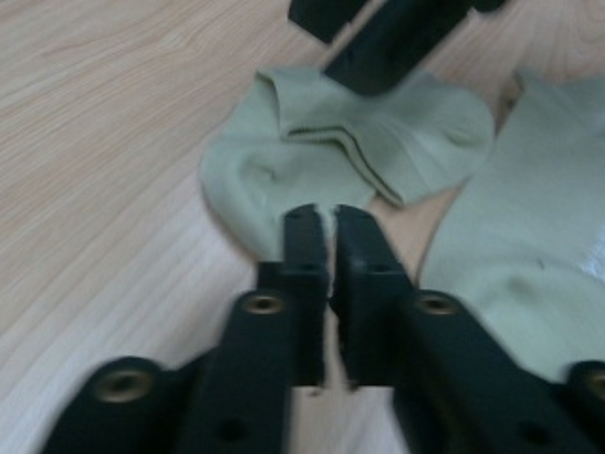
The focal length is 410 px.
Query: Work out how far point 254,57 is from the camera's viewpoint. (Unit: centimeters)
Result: Roughly 21.8cm.
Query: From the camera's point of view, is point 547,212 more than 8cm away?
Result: Yes.
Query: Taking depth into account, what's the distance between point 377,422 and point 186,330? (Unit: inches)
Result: That's roughly 2.6in.
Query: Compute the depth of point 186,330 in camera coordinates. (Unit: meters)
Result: 0.135m or so.
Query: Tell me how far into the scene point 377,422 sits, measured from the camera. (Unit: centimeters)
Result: 12.6cm.
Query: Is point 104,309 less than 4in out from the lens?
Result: No.
